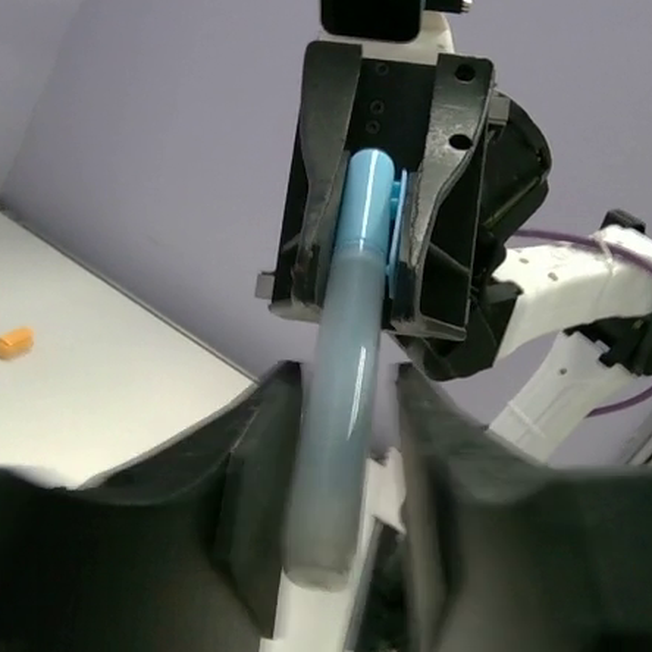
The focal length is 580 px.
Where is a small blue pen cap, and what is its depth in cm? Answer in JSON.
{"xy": [363, 226], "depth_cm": 15.1}
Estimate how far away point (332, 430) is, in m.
0.118
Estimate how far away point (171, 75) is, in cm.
80.3
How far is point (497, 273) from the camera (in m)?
0.355
